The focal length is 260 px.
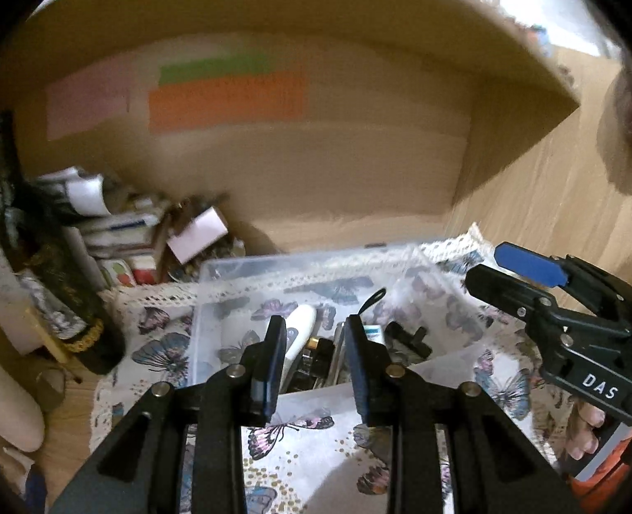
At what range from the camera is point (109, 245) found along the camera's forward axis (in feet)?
0.639

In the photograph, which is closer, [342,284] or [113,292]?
[113,292]

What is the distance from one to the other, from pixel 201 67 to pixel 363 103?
22.5cm

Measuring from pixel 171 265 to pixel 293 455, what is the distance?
24.9cm

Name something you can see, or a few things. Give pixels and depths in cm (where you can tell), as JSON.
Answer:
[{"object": "black lighter-like block", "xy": [316, 356], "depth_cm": 23.4}, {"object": "dark wine bottle", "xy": [56, 281]}, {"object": "clear plastic bin", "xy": [217, 281]}, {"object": "white thermometer", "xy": [302, 323], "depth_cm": 26.4}]

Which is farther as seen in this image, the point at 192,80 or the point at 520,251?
the point at 192,80

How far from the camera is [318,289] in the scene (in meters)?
0.337

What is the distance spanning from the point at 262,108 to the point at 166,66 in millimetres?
143

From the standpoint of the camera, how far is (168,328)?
248 millimetres

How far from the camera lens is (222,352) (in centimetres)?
24.5

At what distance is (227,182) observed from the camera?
322mm

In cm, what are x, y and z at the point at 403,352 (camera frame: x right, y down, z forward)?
(9.7, 10.5, 25.7)

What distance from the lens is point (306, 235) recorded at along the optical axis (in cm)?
41.3

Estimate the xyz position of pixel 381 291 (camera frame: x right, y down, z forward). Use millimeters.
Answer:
(88, 46, 332)

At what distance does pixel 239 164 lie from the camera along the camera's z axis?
314 millimetres

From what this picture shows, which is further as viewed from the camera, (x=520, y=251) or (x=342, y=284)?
(x=342, y=284)

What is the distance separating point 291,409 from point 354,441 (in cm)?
7.2

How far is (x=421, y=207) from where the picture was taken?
17.83 inches
